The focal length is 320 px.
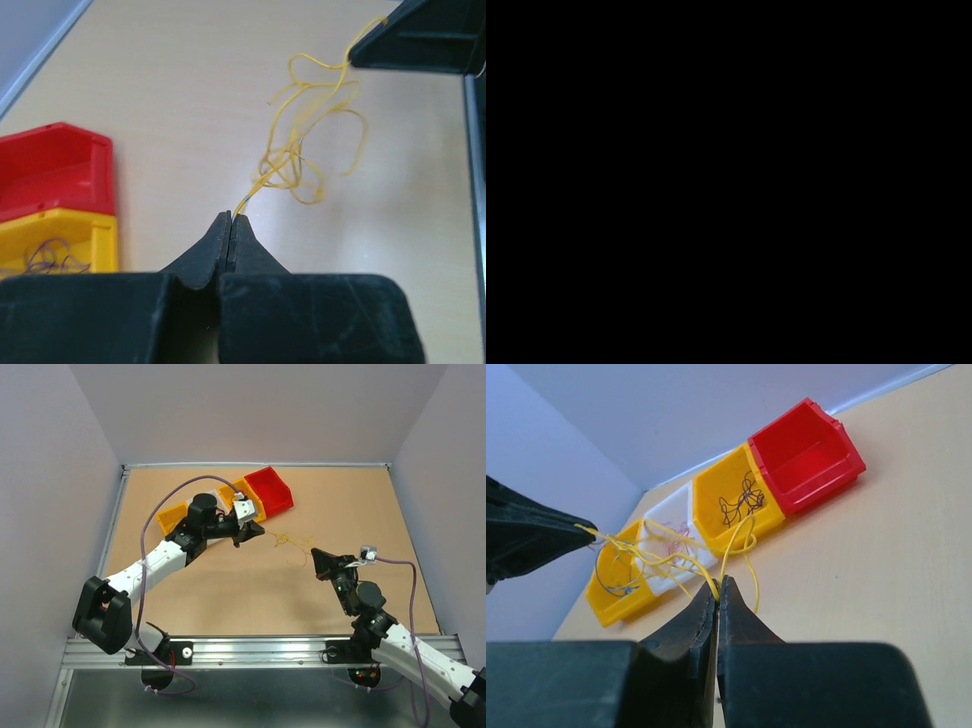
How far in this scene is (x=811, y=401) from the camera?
1.620ft

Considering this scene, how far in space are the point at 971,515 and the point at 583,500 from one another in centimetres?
85.6

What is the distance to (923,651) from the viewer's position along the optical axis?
259 mm

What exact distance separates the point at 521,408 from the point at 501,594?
1.514 ft

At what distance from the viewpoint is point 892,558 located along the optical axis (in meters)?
0.330

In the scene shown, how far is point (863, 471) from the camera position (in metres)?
0.440

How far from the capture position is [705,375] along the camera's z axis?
0.646 metres

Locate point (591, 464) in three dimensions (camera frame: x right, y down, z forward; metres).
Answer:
(-0.392, -0.233, 0.904)

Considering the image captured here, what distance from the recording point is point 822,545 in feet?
1.315

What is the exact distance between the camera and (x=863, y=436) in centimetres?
49.3

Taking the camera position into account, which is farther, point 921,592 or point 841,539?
point 841,539

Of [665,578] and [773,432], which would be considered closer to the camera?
[665,578]

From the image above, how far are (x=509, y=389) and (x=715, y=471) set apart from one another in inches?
23.97

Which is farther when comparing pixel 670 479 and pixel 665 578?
pixel 670 479

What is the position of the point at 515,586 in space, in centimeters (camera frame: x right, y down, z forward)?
(-48.4, 9.2, 71.9)

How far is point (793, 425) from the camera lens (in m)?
0.528

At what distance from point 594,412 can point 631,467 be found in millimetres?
180

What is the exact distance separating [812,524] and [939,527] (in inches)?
6.09

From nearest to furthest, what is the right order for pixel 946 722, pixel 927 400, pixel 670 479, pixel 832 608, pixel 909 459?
1. pixel 946 722
2. pixel 832 608
3. pixel 909 459
4. pixel 927 400
5. pixel 670 479

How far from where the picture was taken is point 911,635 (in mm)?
273

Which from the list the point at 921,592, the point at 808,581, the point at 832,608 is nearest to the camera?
the point at 921,592

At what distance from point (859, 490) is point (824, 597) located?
0.536ft

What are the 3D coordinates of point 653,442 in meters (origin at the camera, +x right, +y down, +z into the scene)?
(-0.197, -0.273, 0.837)
